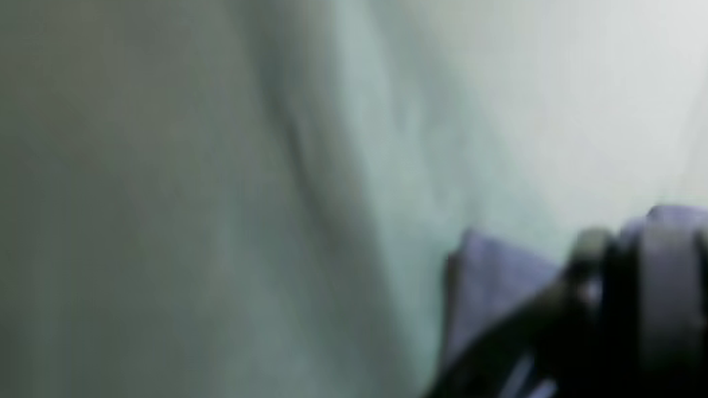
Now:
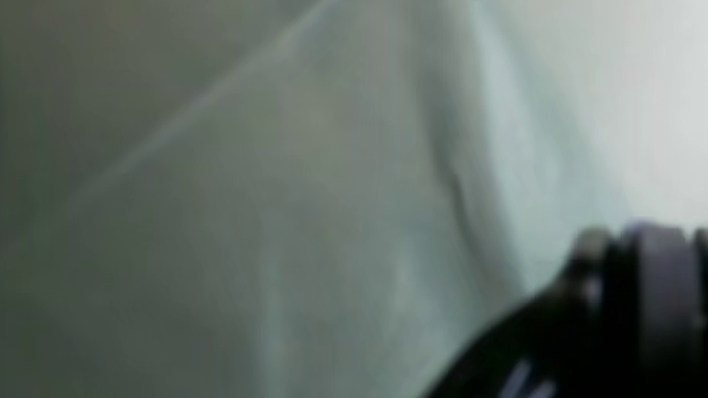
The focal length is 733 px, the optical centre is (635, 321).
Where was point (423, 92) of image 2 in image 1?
[251, 19]
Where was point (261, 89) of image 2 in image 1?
[36, 14]
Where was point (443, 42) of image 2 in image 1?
out of view
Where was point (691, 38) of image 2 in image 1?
out of view
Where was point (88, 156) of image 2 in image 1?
out of view
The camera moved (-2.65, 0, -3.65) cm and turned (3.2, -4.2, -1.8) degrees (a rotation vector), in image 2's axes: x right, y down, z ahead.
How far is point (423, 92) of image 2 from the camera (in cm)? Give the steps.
Match in image 1: (251, 19)
Lens distortion: small
Without the rotation = (251, 19) rotated by (-3.2, 4.2, 1.8) degrees = (333, 65)
Disparity in x = 333 - 423 = -90 px
Pixels from centre = 333 - 635 = -302 px
Depth = (focal length * move right - pixels from centre * move ahead) / disparity = (733 * (-2.65) - (-302) * (-3.65)) / (-90) = (-1942.45 - 1102.3) / (-90) = -3044.75 / (-90) = 33.8 cm
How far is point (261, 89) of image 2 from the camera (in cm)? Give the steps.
Match in image 1: (36, 14)
Lens distortion: too large to triangulate
Depth ~ 29.7 cm
